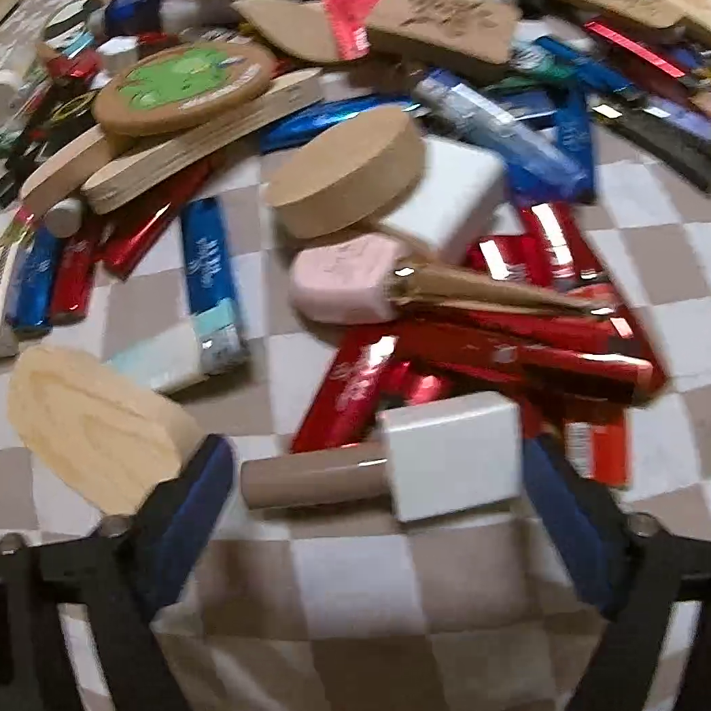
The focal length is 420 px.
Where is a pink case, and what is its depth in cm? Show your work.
Location: (336, 283)
Edges: (348, 240), (348, 324)
Size in pixels = 324 - 240 = 84 px
Actual size: about 2.9 cm
Depth = focal length * actual size / size in pixels = 420 * 2.9 / 84 = 14.5 cm
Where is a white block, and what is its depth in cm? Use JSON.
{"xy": [453, 452], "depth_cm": 11.3}
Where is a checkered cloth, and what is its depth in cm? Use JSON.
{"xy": [354, 627], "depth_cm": 11.3}
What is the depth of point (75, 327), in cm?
15.9
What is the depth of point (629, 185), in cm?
16.7
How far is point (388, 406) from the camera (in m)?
0.138
